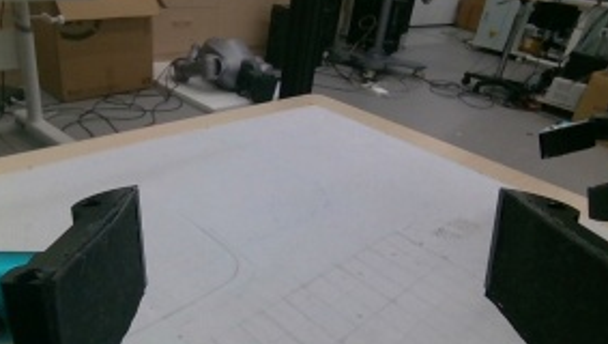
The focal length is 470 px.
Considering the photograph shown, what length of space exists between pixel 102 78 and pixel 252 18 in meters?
1.39

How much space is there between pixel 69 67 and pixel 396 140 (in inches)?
82.00

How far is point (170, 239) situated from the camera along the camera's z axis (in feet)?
1.13

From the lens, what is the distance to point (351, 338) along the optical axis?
0.934 feet

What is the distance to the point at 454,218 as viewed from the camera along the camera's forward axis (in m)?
0.44

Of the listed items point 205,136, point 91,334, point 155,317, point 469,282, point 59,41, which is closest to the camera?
point 91,334

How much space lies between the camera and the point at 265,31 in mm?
3538

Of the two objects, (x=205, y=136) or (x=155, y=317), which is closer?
(x=155, y=317)

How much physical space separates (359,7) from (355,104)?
1.47 metres

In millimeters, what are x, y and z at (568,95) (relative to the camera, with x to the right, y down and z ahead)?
(1748, -503, 3236)

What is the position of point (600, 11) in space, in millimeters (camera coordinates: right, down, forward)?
(2163, -1168, 3605)

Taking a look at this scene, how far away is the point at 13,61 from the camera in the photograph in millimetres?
1716

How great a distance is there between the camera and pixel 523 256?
0.296 feet

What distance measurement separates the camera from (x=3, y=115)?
1995 millimetres

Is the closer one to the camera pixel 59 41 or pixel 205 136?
pixel 205 136

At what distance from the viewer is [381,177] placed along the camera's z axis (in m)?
0.50

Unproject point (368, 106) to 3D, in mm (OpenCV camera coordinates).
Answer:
(388, -397, 2905)

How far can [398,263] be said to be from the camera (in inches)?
14.30

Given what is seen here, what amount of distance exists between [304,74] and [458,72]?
9.782ft

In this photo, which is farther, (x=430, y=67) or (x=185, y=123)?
(x=430, y=67)

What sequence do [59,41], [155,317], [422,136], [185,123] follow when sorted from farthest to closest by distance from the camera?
[59,41] > [422,136] > [185,123] > [155,317]

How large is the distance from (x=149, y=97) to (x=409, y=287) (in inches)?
93.05

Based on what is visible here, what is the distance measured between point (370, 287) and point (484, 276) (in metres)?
0.10
